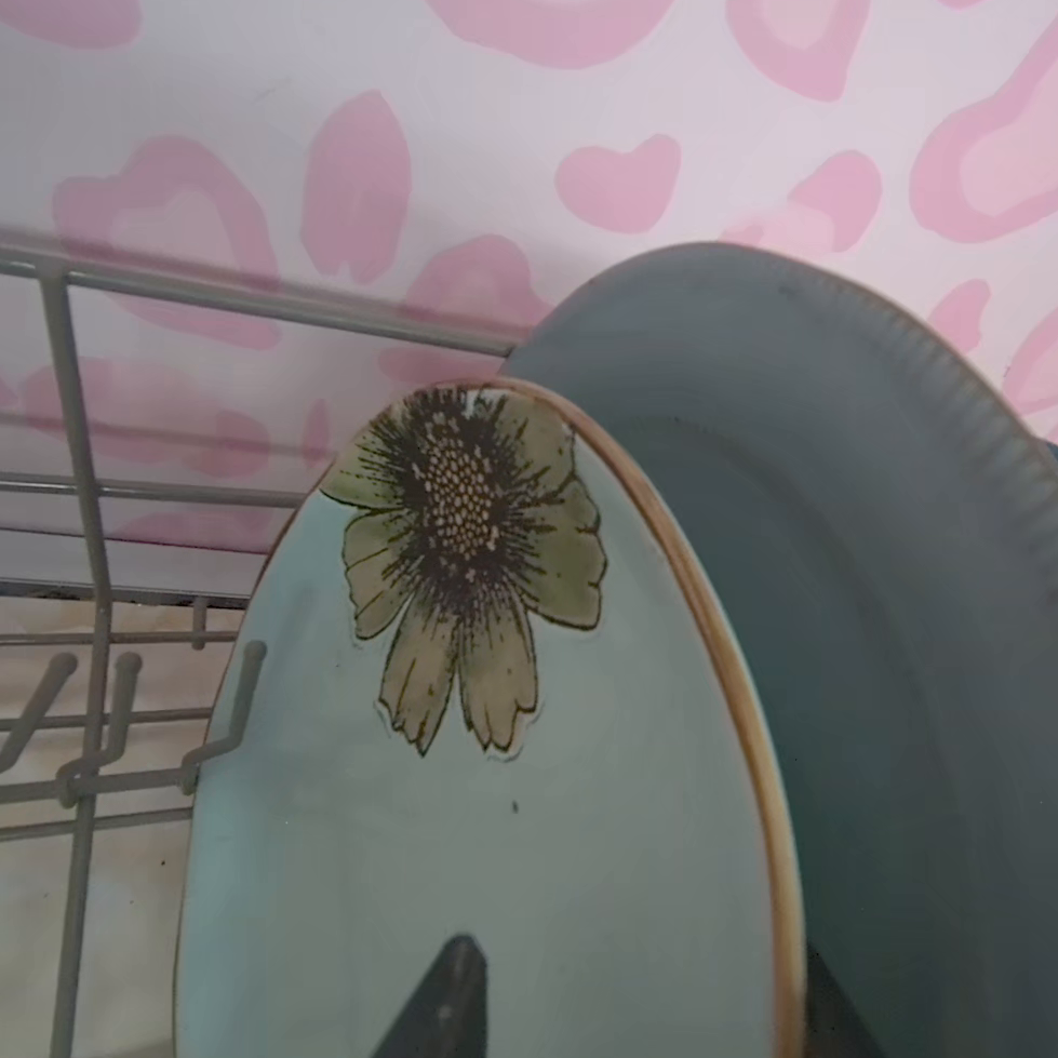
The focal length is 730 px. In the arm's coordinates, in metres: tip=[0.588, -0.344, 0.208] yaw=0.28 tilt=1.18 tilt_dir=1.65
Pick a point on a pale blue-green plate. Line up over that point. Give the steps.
Pale blue-green plate: pixel (509, 813)
Spot straight below the gripper: (516, 1027)
Error right in the picture: about -0.005 m
Error up in the picture: about 0.033 m
Picture right, in the arm's axes = (cos(yaw), sin(yaw)) = (cos(0.28), sin(0.28)) = (0.961, 0.276)
Picture up, in the arm's axes = (-sin(yaw), cos(yaw)) = (-0.276, 0.961)
Move = error right * picture right + error up * picture up = -0.005 * (0.961, 0.276) + 0.033 * (-0.276, 0.961) = (-0.014, 0.030) m
New position = tip + move = (0.588, -0.344) + (-0.014, 0.030) = (0.574, -0.314) m
Distance to move = sqrt((-0.014)^2 + 0.030^2) = 0.033 m
Lined up to begin with (within 0.02 m)? 0.033 >= 0.02, so no
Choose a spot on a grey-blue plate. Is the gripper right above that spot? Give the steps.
Grey-blue plate: pixel (958, 755)
Spot straight below the gripper: (516, 1027)
Error right in the picture: about 0.025 m
Error up in the picture: about 0.019 m
Picture right, in the arm's axes = (cos(yaw), sin(yaw)) = (cos(0.28), sin(0.28)) = (0.961, 0.276)
Picture up, in the arm's axes = (-sin(yaw), cos(yaw)) = (-0.276, 0.961)
Move = error right * picture right + error up * picture up = 0.025 * (0.961, 0.276) + 0.019 * (-0.276, 0.961) = (0.019, 0.025) m
New position = tip + move = (0.588, -0.344) + (0.019, 0.025) = (0.607, -0.319) m
Distance to move = sqrt(0.019^2 + 0.025^2) = 0.031 m
Lined up (within 0.02 m)? 0.031 >= 0.02, so no
